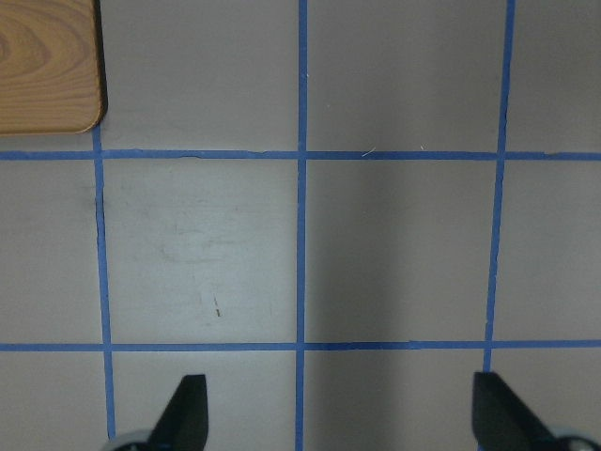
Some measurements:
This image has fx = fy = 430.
1. Could you tell me how far apart the spot at pixel 546,54 and the spot at pixel 267,230 really are, in cm?
39.3
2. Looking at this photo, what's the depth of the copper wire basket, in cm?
No copper wire basket visible
3. Can you tell how far the wooden tray is from the camera, in cm?
49.5
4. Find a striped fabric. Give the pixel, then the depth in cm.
Not in the image
